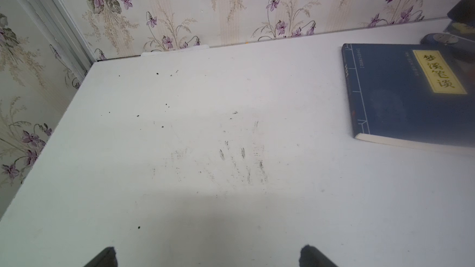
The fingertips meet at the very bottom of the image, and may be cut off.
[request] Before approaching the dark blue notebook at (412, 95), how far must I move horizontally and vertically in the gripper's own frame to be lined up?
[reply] 9.4 inches to the right, 1.8 inches up.
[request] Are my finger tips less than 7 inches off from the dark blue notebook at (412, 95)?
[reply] No.
